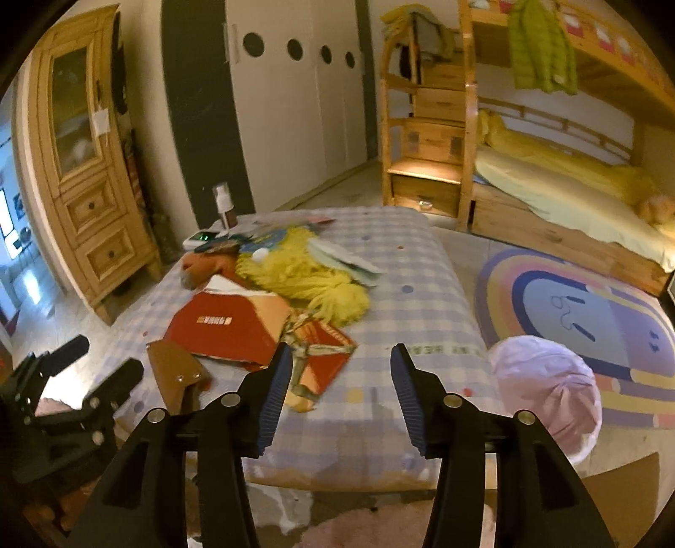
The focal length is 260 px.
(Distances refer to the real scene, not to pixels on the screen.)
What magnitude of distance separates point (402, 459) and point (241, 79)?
1512 millimetres

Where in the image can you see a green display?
[202,237]

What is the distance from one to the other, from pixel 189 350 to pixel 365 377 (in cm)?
17.6

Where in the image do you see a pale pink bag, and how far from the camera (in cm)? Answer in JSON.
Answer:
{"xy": [548, 388], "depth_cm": 38.0}

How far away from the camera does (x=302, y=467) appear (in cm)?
15.0

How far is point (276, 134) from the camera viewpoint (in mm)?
1305

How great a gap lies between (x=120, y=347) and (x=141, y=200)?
1.271 meters

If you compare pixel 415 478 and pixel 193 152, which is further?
pixel 193 152

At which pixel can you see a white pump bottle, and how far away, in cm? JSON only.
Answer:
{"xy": [222, 207], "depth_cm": 45.0}

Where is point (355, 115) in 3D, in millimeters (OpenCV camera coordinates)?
(128, -1525, 1948)

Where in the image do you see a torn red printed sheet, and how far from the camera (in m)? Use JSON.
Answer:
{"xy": [324, 358], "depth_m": 0.217}

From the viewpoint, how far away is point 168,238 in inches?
48.56

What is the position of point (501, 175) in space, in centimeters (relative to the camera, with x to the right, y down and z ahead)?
(74.8, -51.7, 95.8)

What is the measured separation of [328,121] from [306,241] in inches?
71.45

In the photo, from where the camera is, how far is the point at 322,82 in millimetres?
1452

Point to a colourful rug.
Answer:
(590,316)

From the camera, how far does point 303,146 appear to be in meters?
1.547

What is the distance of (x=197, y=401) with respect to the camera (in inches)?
7.51

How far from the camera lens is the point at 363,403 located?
19.0 centimetres

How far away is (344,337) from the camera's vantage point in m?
0.239

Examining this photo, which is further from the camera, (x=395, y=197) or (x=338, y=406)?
(x=395, y=197)

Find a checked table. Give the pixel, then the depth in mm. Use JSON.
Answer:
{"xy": [422, 278], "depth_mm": 309}

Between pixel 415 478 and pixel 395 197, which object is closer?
pixel 415 478
